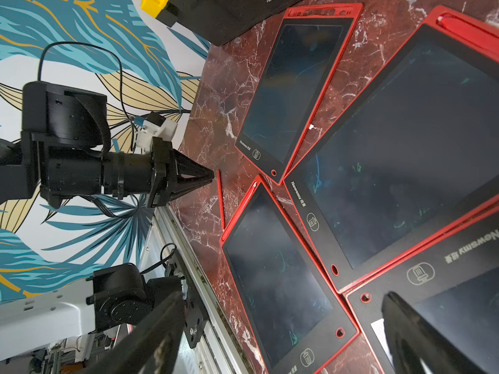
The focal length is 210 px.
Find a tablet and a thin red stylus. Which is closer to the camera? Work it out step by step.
Tablet: pixel (302, 324), depth ~ 23.8 cm
Thin red stylus: pixel (218, 177), depth ~ 41.4 cm
Compare the depths: 23.8 < 41.4
Closer to the camera: tablet
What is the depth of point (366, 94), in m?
0.22
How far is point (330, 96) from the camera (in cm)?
25.8
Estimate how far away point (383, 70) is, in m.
0.21
